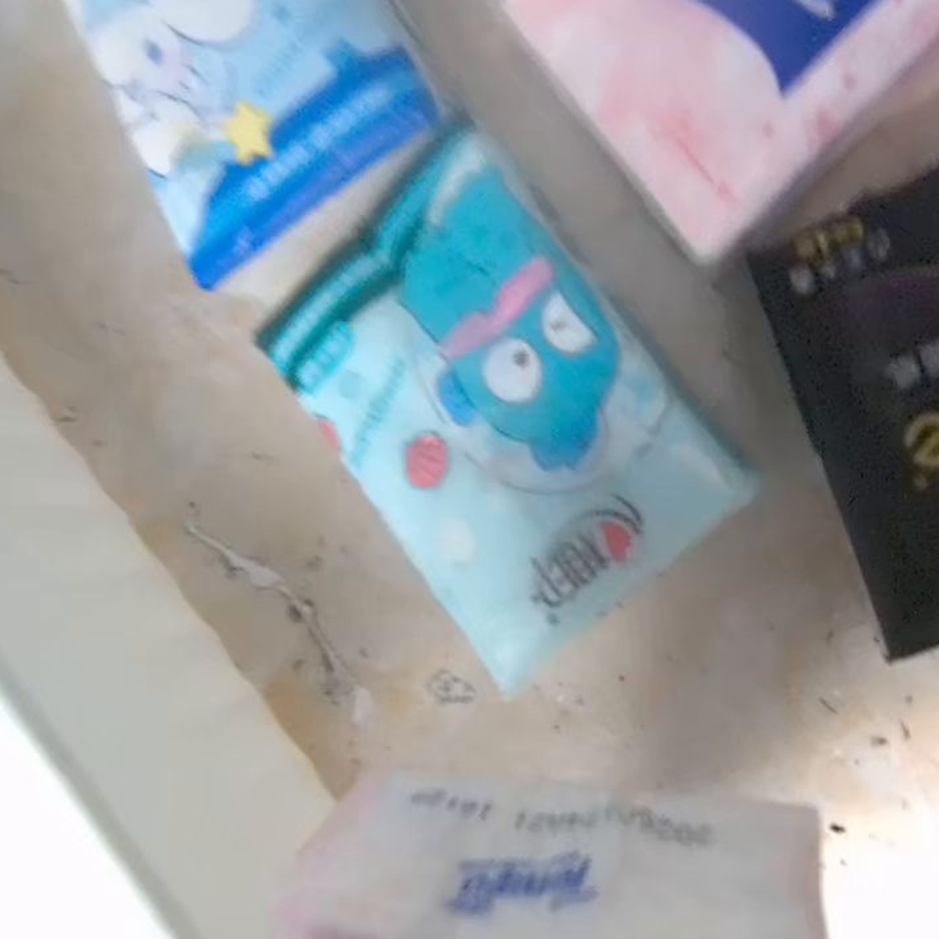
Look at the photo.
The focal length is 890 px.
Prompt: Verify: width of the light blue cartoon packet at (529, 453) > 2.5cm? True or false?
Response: True.

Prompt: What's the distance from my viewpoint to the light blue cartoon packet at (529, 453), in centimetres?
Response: 13.6

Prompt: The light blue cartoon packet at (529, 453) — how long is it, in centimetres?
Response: 6.7

